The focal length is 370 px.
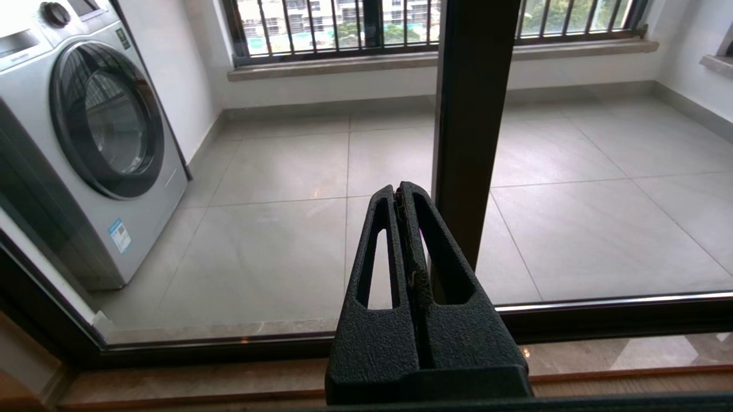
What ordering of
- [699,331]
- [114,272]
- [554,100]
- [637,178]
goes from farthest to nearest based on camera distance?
[554,100] → [637,178] → [114,272] → [699,331]

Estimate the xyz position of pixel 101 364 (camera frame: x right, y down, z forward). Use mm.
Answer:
(-771, 461, 1052)

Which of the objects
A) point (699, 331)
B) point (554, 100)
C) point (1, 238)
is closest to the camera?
point (1, 238)

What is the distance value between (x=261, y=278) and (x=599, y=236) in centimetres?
126.9

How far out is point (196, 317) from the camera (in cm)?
121.0

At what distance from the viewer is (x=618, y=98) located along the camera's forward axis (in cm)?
227.5

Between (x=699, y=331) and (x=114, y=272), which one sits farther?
(x=114, y=272)

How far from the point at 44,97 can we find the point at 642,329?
1755 mm

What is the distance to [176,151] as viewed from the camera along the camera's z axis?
5.678 ft

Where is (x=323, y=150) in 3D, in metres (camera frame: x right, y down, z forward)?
(-0.243, -0.307, 2.032)

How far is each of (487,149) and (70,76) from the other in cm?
119.3

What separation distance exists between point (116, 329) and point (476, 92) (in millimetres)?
1299

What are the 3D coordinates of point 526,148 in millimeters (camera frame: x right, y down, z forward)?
(806, -292, 1871)

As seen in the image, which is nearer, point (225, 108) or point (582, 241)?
point (582, 241)

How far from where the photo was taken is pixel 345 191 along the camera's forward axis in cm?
171.1

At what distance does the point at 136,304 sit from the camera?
4.155 ft

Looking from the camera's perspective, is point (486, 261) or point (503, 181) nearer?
point (486, 261)

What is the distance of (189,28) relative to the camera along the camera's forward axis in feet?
6.768

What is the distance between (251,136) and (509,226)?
1.555 metres

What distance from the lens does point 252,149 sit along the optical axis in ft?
6.901

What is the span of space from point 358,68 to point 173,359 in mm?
1859

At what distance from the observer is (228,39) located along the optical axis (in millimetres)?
2275

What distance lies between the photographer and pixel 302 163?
6.357 feet
